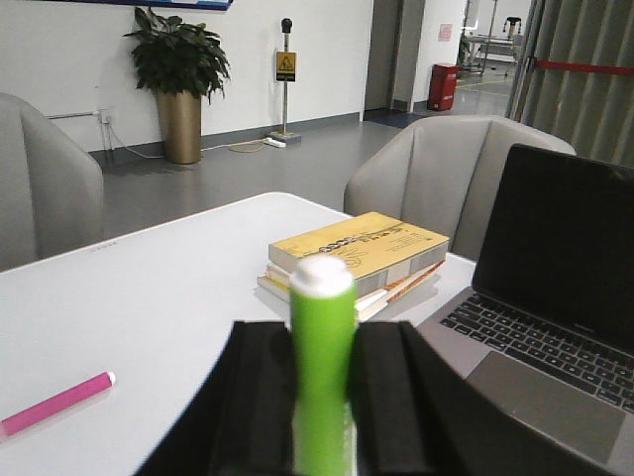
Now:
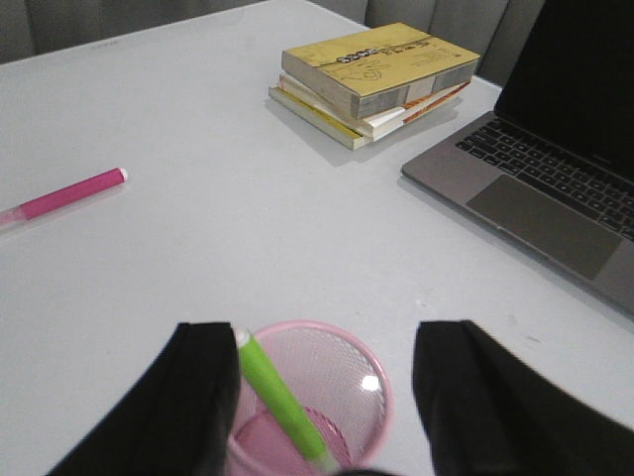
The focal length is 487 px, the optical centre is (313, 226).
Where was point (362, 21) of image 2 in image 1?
[341, 209]
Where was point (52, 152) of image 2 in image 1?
[41, 358]
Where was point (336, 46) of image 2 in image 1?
[317, 236]
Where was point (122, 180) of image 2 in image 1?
[109, 385]
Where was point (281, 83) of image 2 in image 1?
[269, 273]
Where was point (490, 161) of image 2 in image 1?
[477, 337]
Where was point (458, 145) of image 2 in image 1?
[442, 322]
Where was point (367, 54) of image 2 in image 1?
[346, 242]
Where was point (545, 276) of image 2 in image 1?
hidden
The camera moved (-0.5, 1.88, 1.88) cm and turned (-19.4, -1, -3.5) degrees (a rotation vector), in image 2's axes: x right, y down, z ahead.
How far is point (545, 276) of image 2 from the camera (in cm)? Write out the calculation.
Match in image 1: hidden, so can't triangulate
Estimated depth ≈ 45.9 cm
